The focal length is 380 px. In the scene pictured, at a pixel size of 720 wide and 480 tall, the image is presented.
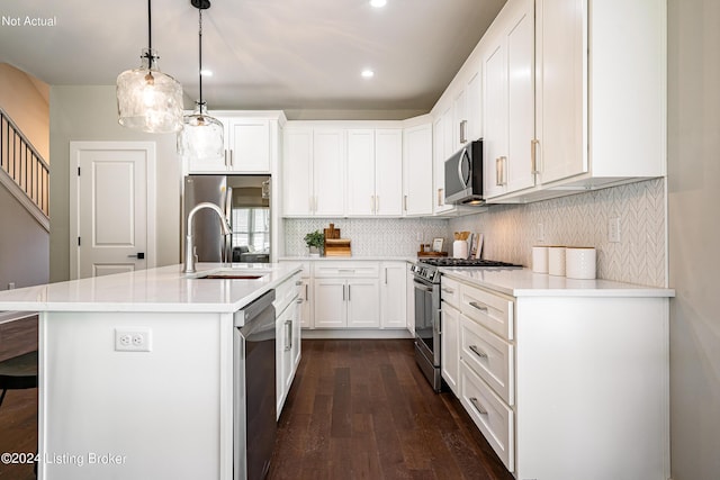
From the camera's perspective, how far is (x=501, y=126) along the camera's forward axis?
2385 millimetres

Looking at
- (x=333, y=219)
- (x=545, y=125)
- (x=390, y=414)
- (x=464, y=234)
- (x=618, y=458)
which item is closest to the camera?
(x=618, y=458)

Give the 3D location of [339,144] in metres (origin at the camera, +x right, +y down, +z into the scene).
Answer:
(-0.24, -1.11, 4.43)

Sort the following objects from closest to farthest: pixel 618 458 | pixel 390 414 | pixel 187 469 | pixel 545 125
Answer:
pixel 187 469
pixel 618 458
pixel 545 125
pixel 390 414

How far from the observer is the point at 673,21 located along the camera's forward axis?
1.55 metres

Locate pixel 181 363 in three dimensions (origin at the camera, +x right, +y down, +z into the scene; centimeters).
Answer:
(-62, 43, 132)

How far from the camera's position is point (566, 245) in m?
2.32

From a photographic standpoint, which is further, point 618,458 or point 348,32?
point 348,32

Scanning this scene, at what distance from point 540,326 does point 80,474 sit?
180cm

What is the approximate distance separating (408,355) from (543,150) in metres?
2.41

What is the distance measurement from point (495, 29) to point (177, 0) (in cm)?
214

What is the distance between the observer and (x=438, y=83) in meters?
4.01

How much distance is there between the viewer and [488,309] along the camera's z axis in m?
1.89

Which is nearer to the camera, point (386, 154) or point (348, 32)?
point (348, 32)

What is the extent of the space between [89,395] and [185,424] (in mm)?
346

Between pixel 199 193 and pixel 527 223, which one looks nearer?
pixel 527 223

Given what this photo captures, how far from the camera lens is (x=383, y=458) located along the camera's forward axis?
6.40ft

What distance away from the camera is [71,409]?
4.32ft

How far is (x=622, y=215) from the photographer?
184cm

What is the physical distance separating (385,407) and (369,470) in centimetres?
69

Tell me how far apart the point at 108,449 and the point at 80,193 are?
3.88 m

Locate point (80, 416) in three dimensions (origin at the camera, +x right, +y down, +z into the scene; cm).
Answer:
(-97, 61, 132)

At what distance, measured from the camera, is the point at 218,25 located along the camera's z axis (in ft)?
9.53
